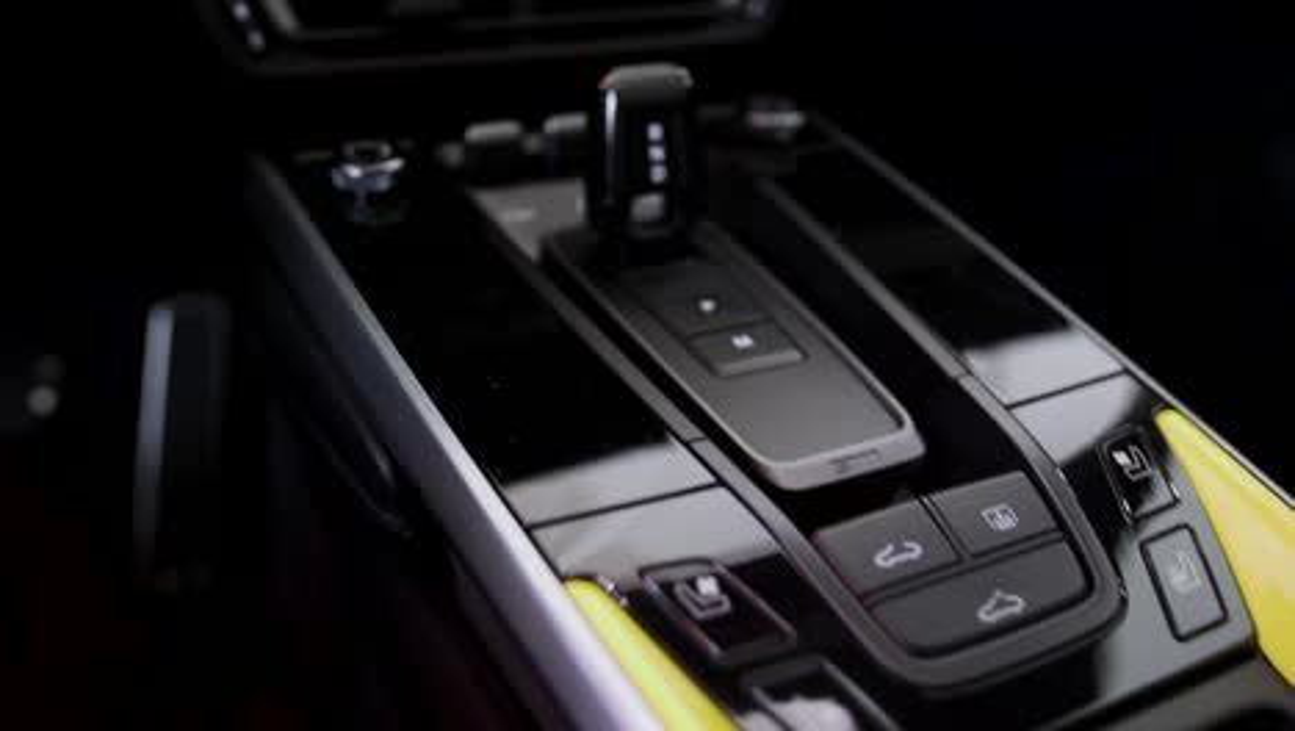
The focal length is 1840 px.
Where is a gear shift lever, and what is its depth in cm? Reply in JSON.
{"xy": [643, 161], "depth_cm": 69.9}
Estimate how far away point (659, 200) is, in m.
0.715
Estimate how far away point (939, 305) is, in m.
0.714
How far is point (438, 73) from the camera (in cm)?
77.0
